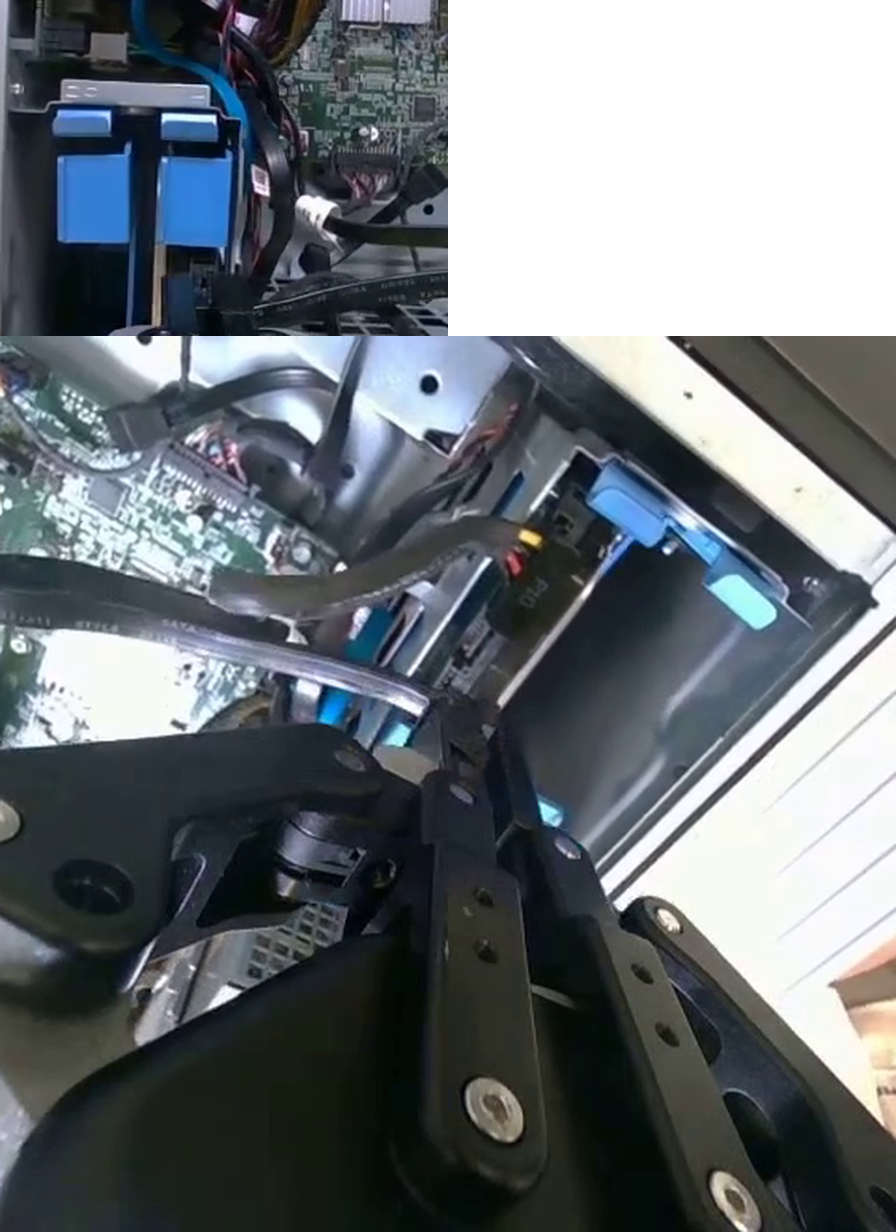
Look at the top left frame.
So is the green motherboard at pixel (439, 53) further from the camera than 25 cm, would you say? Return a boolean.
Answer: True
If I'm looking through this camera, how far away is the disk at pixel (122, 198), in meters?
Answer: Roughly 0.184 m.
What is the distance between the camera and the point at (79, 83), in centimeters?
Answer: Roughly 18.0 cm.
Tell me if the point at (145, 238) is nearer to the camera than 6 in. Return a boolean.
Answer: False
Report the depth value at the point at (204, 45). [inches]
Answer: Roughly 9.6 in.
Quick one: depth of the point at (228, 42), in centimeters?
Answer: Roughly 23.6 cm.
